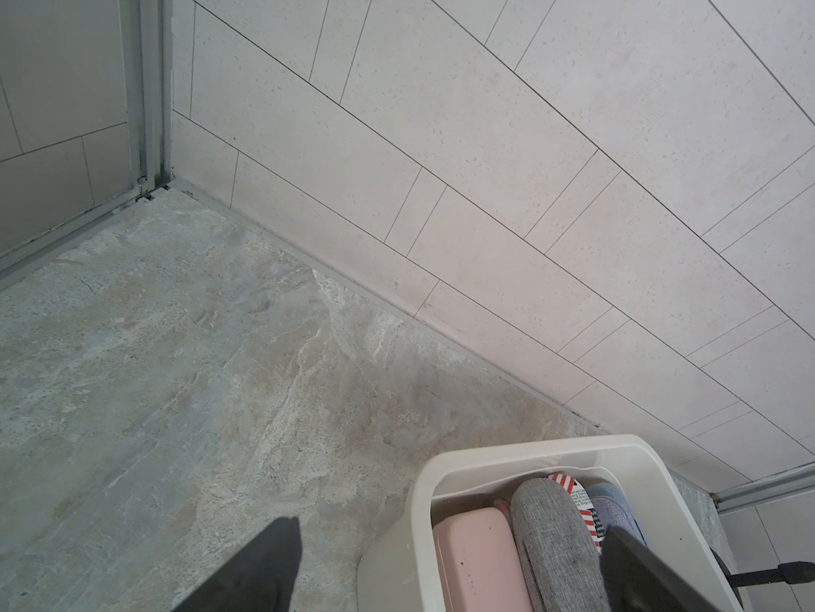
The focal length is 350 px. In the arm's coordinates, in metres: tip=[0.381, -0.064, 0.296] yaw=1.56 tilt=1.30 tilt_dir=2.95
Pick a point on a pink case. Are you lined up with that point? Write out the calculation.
Pink case: at (484, 587)
Where the gripper would land, going straight down: below the image
Error right in the image ≈ 0.119 m
Error up in the image ≈ 0.020 m
Image right, in the arm's axes = (cos(yaw), sin(yaw)) = (cos(1.56), sin(1.56)) = (0.011, 1.000)
Image up, in the arm's axes = (-sin(yaw), cos(yaw)) = (-1.000, 0.011)
Move = error right × image right + error up × image up = 0.119 × (0.011, 1.000) + 0.020 × (-1.000, 0.011) = (-0.019, 0.119) m
New position = tip + move = (0.381, -0.064) + (-0.019, 0.119) = (0.362, 0.055) m
Length of the move = √((-0.019)² + 0.119²) = 0.121 m
Lined up (within 0.02 m)? 0.121 ≥ 0.02, so no
